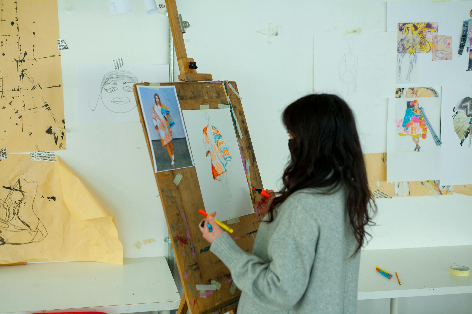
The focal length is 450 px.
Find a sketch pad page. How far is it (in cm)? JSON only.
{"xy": [218, 162], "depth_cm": 165.2}
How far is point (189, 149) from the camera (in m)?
1.569
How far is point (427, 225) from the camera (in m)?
2.290
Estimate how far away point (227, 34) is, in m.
2.076
